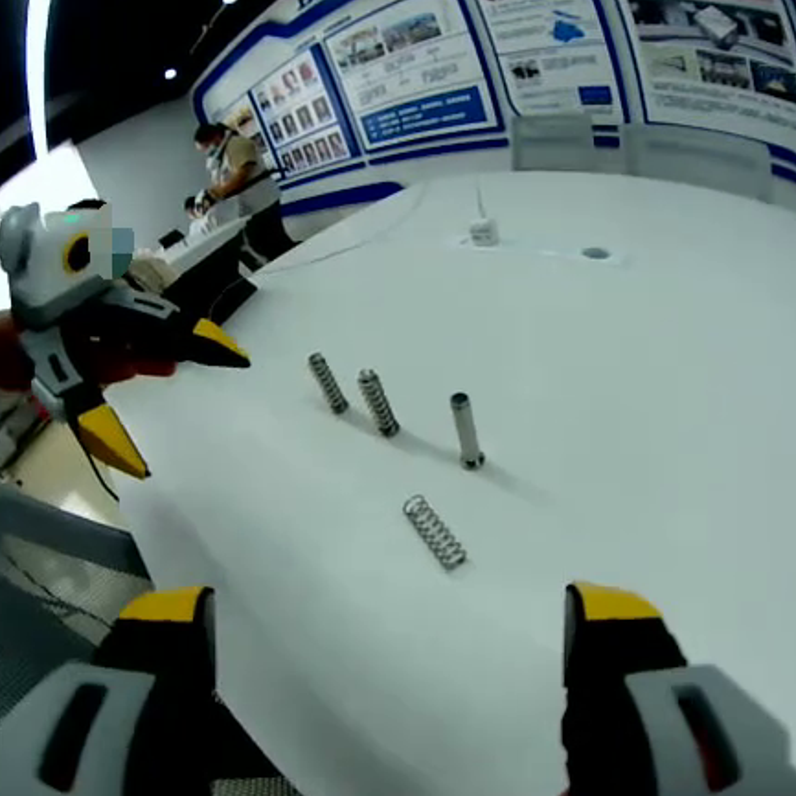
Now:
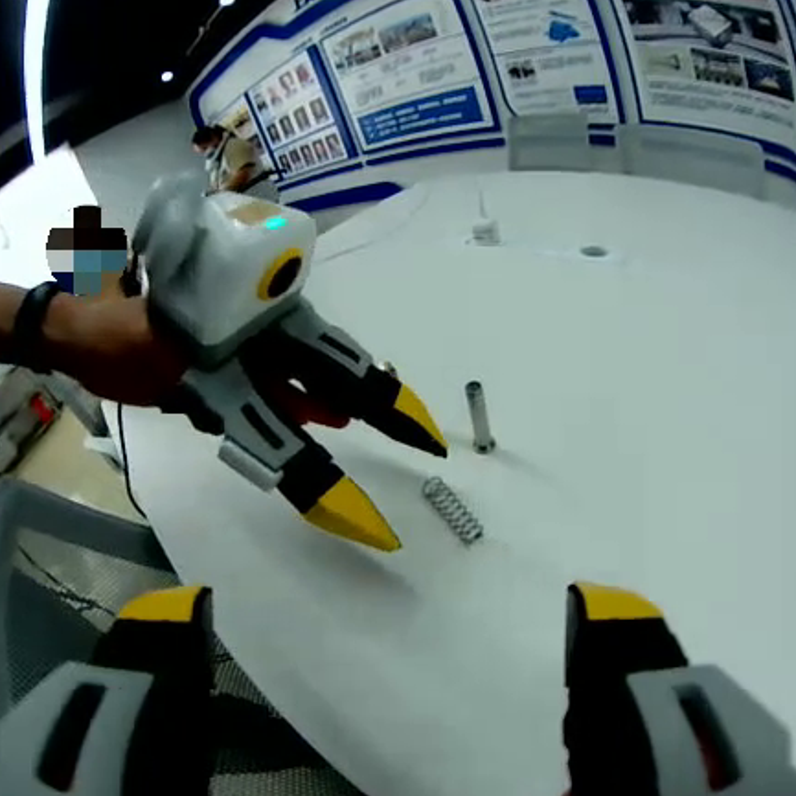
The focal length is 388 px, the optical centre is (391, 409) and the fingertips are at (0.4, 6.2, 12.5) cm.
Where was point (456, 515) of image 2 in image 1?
[438, 538]
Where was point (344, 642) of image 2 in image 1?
[331, 663]
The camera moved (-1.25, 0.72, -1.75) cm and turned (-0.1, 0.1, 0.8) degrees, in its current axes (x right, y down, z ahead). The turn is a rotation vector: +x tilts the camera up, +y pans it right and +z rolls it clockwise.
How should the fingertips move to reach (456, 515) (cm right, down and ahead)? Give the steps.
Match in image 1: (438, 538)
Lens distortion: small
With the camera's turn undone = (438, 538) rotated by (0.1, -0.1, -0.8) degrees = (439, 537)
Disparity in y = 537 - 515 = 22 px
Pixels from centre = 537 - 409 = 128 px
Depth = (focal length * move down - pixels from centre * move ahead) / disparity = (388 * 0.72 - 128 * (-1.75)) / 22 = (279.36 - (-224)) / 22 = 503.36 / 22 = 22.9 cm
Right of the camera ~ 4.0 cm
Down from the camera ~ 6.5 cm
From the fingertips = (right, down, depth) - fingertips = (4.0, 6.5, 22.9) - (0.4, 6.2, 12.5) = (3.6, 0.3, 10.4) cm
Would the fingertips close on that exact spot? no
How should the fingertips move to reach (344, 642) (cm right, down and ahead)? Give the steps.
Match in image 1: (331, 663)
Lens distortion: too large to triangulate
Depth by eye ~ 19.8 cm
Right of the camera ~ -2.8 cm
Down from the camera ~ 13.8 cm
From the fingertips = (right, down, depth) - fingertips = (-2.8, 13.8, 19.8) - (0.4, 6.2, 12.5) = (-3.2, 7.6, 7.3) cm
Would the fingertips close on that exact spot? no
